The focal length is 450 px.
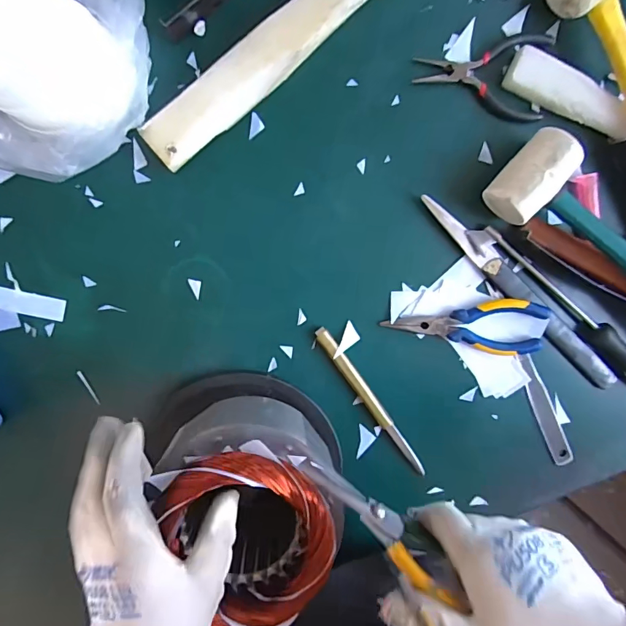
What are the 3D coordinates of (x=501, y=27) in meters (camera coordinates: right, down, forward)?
(0.171, -0.258, 0.404)

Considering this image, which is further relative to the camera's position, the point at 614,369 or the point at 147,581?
the point at 614,369

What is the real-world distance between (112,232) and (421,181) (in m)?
0.291

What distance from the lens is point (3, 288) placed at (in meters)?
0.409

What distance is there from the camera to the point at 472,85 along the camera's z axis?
40.5cm

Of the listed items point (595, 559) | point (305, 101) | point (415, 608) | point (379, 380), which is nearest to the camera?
point (415, 608)

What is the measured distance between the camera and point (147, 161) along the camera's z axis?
40.2cm

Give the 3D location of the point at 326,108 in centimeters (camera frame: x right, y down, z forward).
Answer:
(1.2, -18.6, 40.6)

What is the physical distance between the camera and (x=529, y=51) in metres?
0.391

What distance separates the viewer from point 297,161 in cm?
41.1

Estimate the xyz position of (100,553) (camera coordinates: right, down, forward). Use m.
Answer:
(-0.128, 0.145, 0.269)

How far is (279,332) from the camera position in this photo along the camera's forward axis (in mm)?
433

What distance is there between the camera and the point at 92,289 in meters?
0.420

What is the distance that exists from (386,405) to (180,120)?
323mm

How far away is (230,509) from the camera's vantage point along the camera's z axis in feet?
0.991

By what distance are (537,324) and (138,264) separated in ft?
1.277

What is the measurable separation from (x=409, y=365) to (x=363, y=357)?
0.158 ft

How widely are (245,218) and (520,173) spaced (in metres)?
0.245

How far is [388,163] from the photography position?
41.5 cm

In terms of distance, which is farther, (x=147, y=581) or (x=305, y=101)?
(x=305, y=101)

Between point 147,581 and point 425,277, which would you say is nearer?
point 147,581

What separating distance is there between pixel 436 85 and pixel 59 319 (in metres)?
0.409

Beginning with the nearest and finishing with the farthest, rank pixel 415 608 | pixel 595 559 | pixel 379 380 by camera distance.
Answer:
pixel 415 608, pixel 379 380, pixel 595 559
